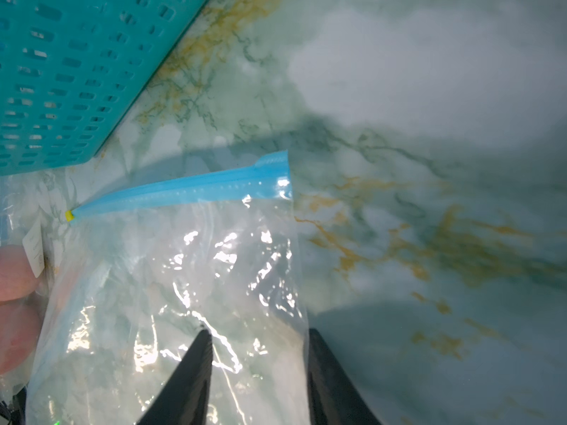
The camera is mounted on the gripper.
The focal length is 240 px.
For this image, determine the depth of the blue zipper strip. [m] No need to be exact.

0.10 m

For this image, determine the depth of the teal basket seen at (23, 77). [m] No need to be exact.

0.11 m

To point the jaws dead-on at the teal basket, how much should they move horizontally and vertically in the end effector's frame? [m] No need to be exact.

0.11 m to the left; 0.09 m up

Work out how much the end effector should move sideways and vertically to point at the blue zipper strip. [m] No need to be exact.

0.00 m to the right; 0.05 m up

